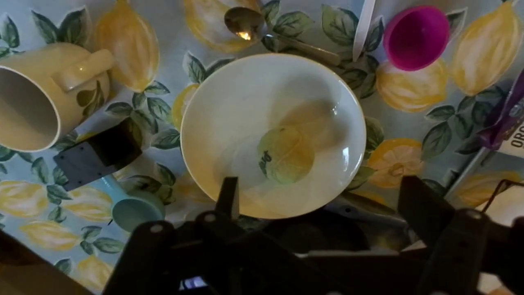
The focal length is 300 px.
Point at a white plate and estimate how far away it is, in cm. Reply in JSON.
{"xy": [229, 98], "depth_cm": 34.1}
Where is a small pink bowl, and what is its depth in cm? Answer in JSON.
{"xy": [416, 38], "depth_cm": 30.5}
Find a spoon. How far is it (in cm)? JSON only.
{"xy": [245, 23], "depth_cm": 29.7}
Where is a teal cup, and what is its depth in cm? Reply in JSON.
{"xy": [137, 212], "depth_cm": 40.9}
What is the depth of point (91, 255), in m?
0.495
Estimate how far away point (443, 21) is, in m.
0.278
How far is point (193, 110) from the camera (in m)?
0.335
